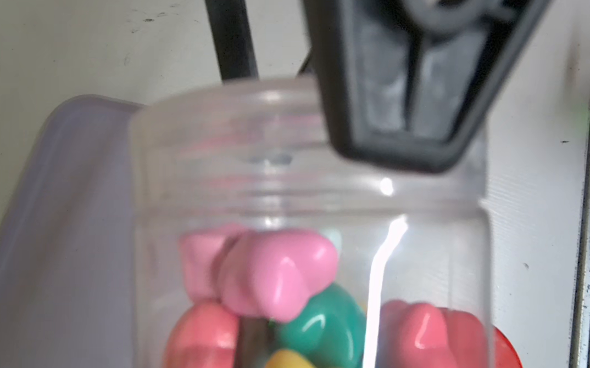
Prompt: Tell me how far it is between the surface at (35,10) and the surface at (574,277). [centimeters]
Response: Approximately 59.3 centimeters.

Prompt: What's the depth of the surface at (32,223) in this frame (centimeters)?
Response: Approximately 32.6 centimeters.

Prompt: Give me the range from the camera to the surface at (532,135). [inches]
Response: Approximately 15.0 inches.

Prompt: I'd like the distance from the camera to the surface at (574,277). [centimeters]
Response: Approximately 33.0 centimeters.

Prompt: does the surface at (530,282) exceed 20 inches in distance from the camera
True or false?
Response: False.

